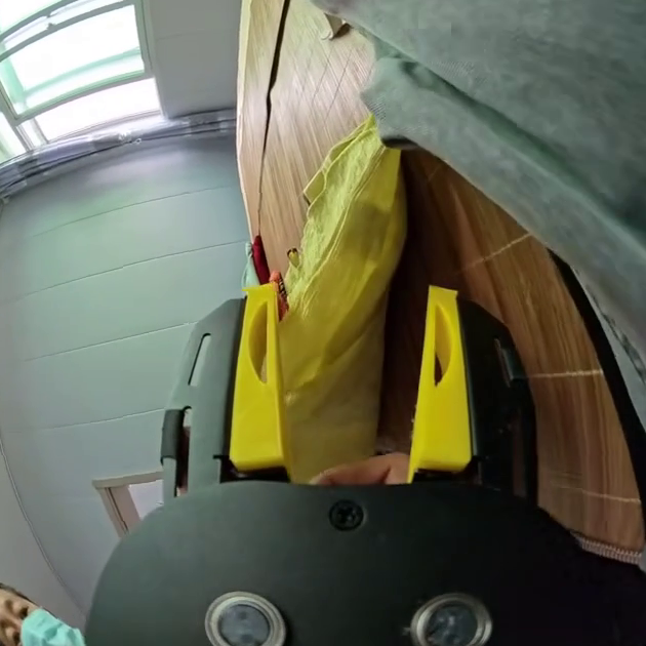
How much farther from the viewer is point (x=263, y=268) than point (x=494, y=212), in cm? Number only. 111
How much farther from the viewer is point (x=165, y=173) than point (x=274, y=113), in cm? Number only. 158
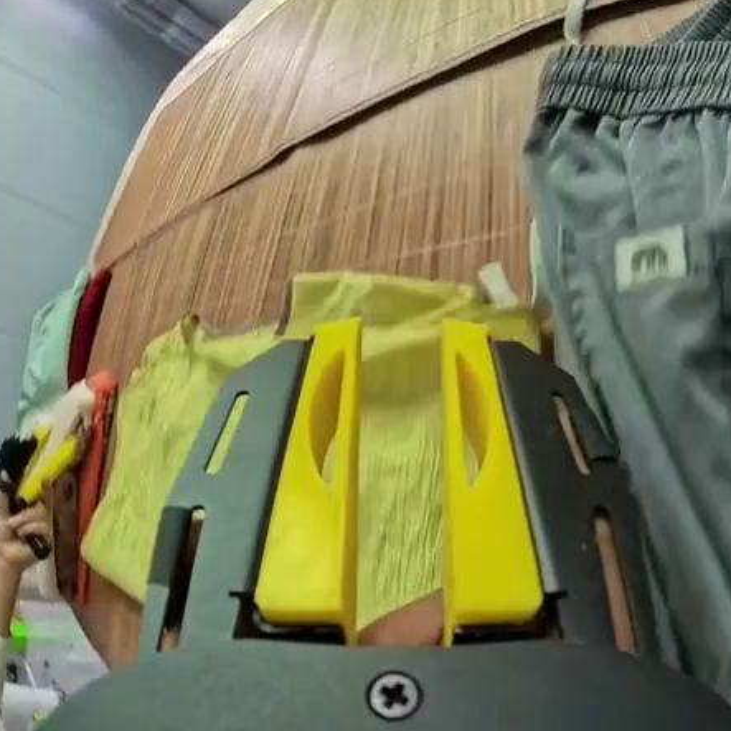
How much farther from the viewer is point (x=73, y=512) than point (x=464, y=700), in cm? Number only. 65
